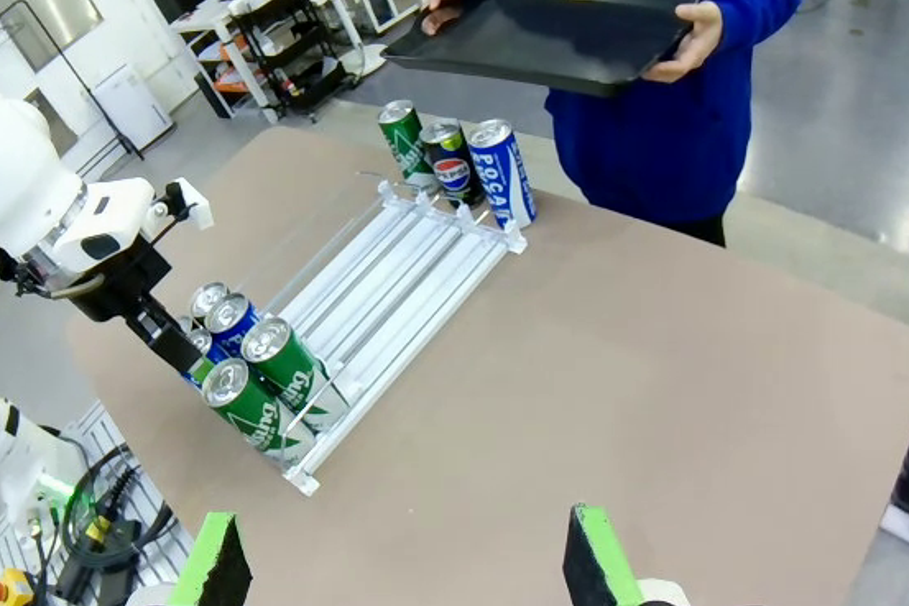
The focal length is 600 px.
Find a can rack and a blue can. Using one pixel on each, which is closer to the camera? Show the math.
Can rack: at (375, 294), depth ≈ 72.1 cm
Blue can: at (232, 317), depth ≈ 57.5 cm
Depths: 57.5 < 72.1
Answer: blue can
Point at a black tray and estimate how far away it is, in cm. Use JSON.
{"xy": [569, 35], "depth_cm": 60.5}
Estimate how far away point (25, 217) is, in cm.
38.3
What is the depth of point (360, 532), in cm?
54.1
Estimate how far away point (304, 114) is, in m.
3.140
